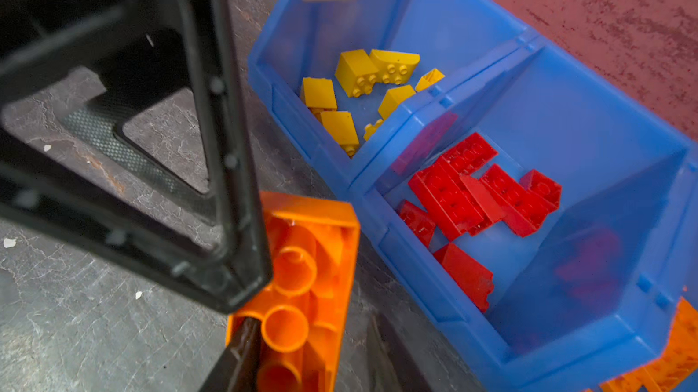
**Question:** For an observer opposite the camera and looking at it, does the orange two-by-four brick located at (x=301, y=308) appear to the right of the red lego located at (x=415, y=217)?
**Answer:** Yes

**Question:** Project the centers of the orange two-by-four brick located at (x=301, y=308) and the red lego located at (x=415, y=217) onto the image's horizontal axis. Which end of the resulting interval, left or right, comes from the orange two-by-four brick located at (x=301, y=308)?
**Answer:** Left

